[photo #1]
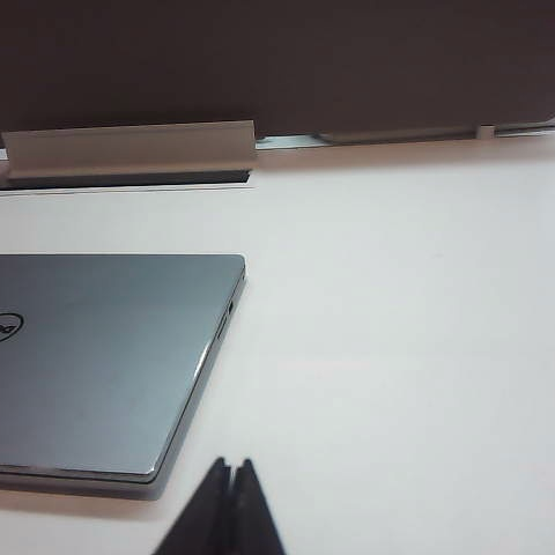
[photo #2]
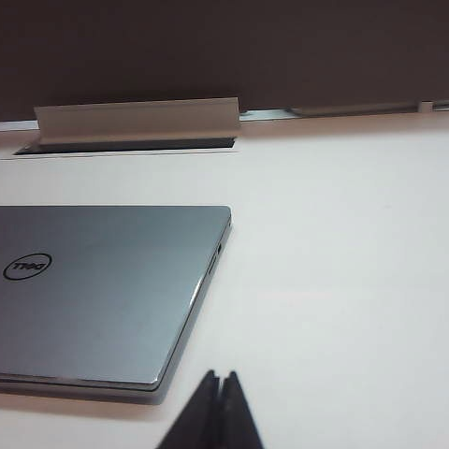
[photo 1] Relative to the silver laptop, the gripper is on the right.
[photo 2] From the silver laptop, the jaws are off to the right as seen in the photo.
